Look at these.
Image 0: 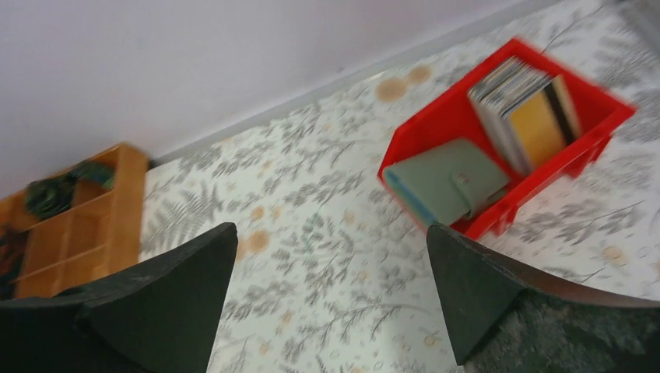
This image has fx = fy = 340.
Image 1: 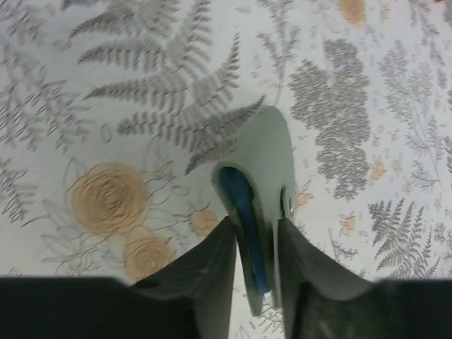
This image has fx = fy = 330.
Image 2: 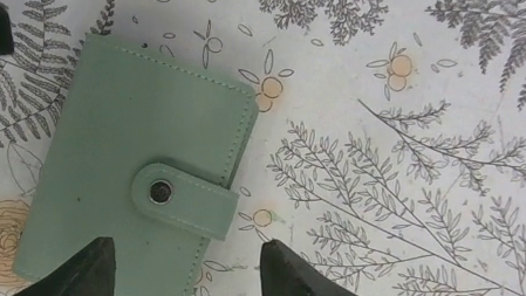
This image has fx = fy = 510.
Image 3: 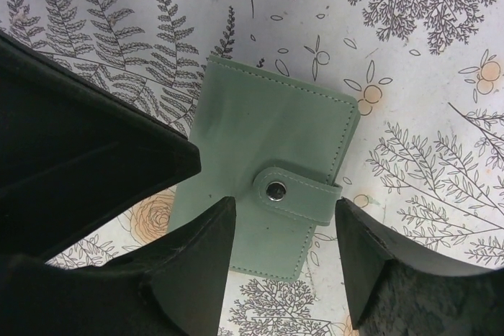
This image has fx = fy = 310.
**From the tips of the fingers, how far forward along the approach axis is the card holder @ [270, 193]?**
About 0.6 cm

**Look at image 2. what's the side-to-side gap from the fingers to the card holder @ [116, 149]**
Left: 2.9 cm

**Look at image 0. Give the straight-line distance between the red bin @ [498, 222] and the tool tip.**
About 18.1 cm

